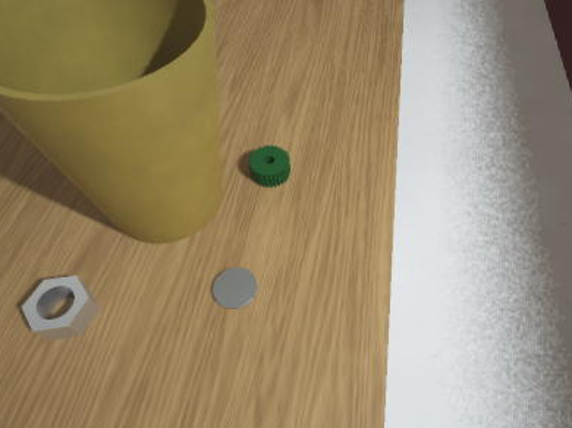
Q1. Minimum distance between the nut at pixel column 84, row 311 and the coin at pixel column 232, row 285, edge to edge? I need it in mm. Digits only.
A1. 55

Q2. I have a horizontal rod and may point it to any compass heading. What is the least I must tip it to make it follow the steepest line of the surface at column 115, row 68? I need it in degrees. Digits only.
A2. 83

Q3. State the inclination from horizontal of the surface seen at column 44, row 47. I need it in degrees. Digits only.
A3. 83

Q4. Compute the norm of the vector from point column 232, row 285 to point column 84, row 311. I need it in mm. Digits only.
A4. 69

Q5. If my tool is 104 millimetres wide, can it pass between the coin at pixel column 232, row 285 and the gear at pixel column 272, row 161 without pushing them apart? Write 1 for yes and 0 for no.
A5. 0

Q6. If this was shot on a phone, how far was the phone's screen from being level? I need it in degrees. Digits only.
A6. 34

